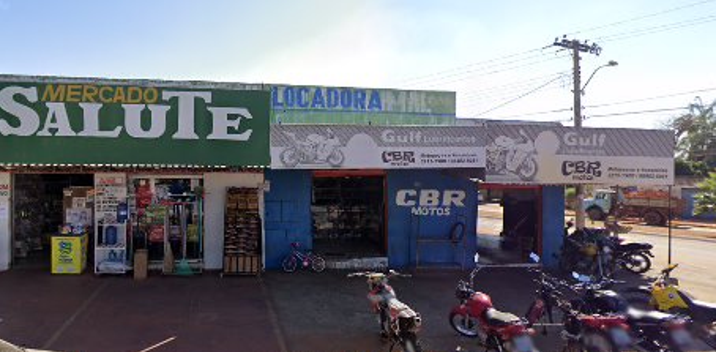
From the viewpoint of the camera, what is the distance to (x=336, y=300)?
9.41 m

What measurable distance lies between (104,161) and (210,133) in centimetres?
220

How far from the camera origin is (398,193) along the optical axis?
13.0 metres

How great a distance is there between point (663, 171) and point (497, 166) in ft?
15.6

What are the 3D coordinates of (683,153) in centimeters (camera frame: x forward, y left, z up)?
(4995, -3010, 208)

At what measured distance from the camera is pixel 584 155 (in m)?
13.1

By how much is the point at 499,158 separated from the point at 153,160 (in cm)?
797

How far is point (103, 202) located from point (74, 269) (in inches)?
64.2

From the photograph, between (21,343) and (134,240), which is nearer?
(21,343)

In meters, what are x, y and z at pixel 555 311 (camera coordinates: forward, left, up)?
(9.45, -3.55, -2.47)

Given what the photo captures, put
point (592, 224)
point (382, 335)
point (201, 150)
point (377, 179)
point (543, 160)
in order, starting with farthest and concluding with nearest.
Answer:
1. point (592, 224)
2. point (377, 179)
3. point (543, 160)
4. point (201, 150)
5. point (382, 335)

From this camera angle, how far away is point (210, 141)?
10.00 m

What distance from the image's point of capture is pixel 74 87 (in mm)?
9330

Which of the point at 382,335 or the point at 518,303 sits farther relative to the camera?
the point at 518,303

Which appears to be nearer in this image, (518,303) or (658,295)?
(658,295)

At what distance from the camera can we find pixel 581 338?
22.4 ft

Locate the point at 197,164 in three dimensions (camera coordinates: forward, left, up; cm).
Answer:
(998, 339, 23)

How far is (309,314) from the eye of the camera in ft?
27.8

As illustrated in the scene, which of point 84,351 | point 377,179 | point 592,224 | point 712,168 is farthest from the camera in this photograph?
point 712,168

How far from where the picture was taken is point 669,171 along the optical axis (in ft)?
45.3

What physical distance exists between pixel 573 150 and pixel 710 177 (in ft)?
59.0

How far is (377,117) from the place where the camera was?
57.6 feet

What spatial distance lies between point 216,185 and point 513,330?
7.71 metres
